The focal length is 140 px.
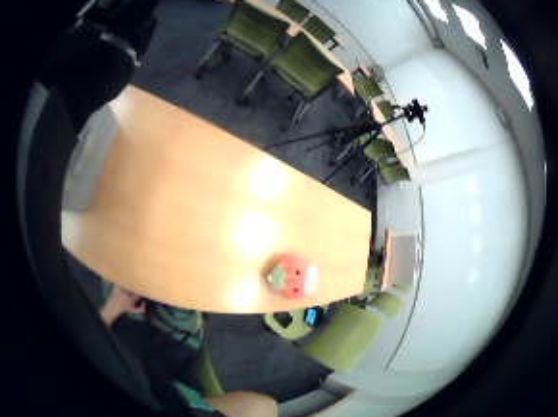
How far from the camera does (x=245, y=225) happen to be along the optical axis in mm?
375

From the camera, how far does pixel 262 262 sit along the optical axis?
1.268 ft

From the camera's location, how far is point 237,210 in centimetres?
36.8

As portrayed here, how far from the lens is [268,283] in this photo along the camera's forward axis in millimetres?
386

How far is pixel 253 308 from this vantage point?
0.353 metres

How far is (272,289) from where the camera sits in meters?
0.386

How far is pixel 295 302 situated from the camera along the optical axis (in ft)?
1.405
